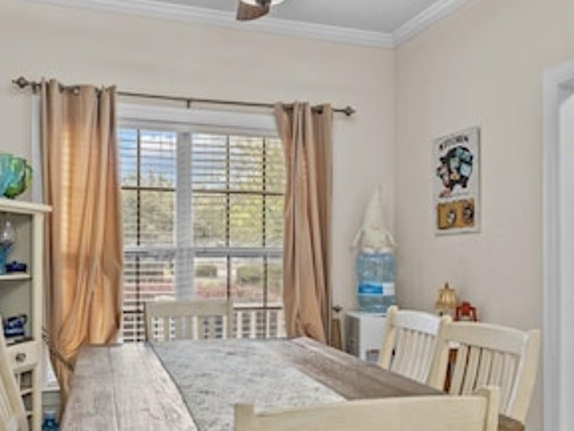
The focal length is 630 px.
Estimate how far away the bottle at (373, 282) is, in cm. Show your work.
Endpoints: (375, 251), (375, 313)
True size ≈ 39.0 cm
Apparent size = 313 − 251 = 62 px
Depth = focal length × true size / apparent size = 630 × 39.0 / 62 = 396.3 cm
